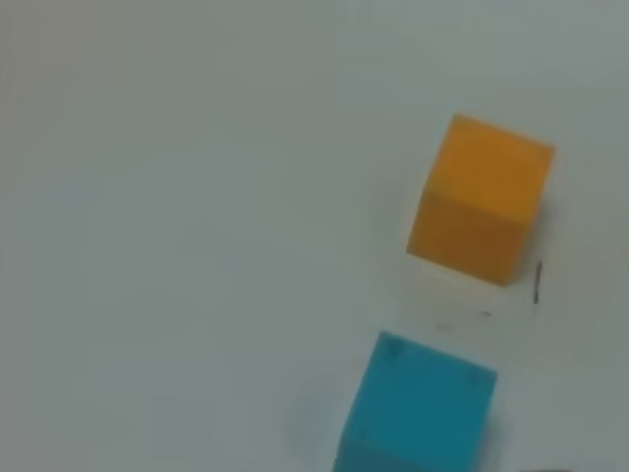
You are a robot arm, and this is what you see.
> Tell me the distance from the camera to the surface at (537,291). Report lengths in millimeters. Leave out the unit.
445
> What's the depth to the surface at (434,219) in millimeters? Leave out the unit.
429
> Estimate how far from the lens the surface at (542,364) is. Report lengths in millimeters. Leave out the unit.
424
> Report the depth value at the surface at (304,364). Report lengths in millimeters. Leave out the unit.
413
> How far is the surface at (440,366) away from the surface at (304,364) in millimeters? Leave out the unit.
58
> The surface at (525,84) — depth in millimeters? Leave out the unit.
514
